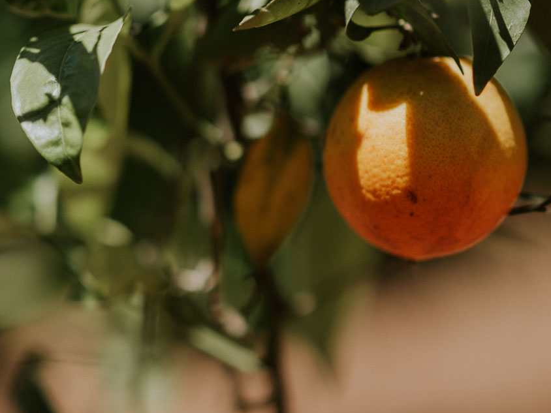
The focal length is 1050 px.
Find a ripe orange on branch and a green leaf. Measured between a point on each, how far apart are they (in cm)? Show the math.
Ripe orange on branch: pixel (424, 158), depth: about 36.1 cm
Green leaf: pixel (61, 89), depth: about 33.1 cm
Offset in the image plane: about 11.9 cm
Depth offset = 36.1 - 33.1 = 3.0 cm
Distance = sqrt(offset in the image plane^2 + depth offset^2) = sqrt(11.9^2 + 3.0^2) = 12.3 cm
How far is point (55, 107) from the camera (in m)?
0.327
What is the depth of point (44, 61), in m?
0.344
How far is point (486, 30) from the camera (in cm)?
32.0
